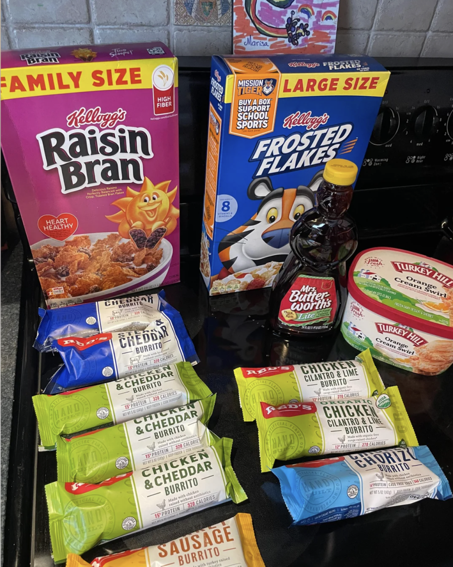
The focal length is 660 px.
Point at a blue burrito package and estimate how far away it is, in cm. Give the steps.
Position in the image: (122, 352)
Opposite edges: (46, 386), (186, 333)
Span in the image = sqrt((186 - 46)^2 + (386 - 333)^2) = 150 px
Real span ≈ 17.8 cm
Depth = focal length * real span / span in the image = 660 * 17.8 / 150 = 78.3 cm
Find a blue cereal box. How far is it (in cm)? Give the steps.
Position in the image: (276, 153)
Opposite edges: (208, 289), (326, 56)
Span in the image = sqrt((326 - 208)^2 + (289 - 56)^2) = 261 px
Real span ≈ 31.1 cm
Depth = focal length * real span / span in the image = 660 * 31.1 / 261 = 78.6 cm
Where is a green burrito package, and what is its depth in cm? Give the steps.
Position in the image: (138, 498)
Opposite edges: (50, 527), (232, 469)
Span in the image = sqrt((232 - 50)^2 + (527 - 469)^2) = 191 px
Real span ≈ 19.4 cm
Depth = focal length * real span / span in the image = 660 * 19.4 / 191 = 67.0 cm
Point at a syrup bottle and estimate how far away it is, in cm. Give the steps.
Position in the image: (318, 260)
Opposite edges: (297, 336), (345, 159)
Span in the image = sqrt((345 - 297)^2 + (336 - 159)^2) = 183 px
Real span ≈ 22.2 cm
Depth = focal length * real span / span in the image = 660 * 22.2 / 183 = 80.1 cm
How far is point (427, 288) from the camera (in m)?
0.799
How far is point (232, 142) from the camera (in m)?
0.757
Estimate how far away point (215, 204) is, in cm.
80.8
